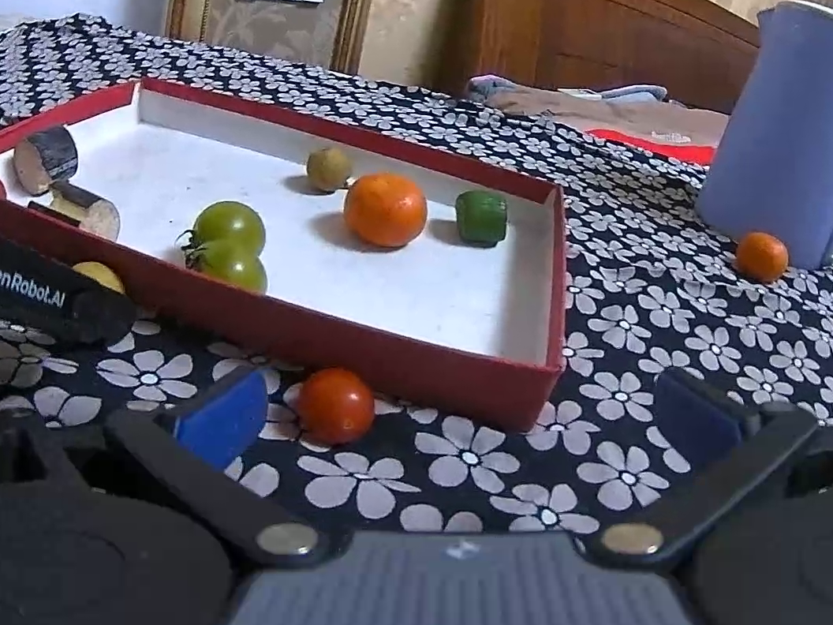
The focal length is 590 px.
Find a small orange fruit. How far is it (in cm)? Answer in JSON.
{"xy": [383, 210], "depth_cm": 30.3}
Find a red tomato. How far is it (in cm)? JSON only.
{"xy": [335, 402], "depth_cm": 18.7}
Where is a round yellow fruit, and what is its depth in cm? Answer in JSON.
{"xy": [326, 163], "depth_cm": 34.9}
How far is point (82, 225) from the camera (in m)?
0.221
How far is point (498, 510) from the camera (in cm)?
17.4
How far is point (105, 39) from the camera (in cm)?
62.3
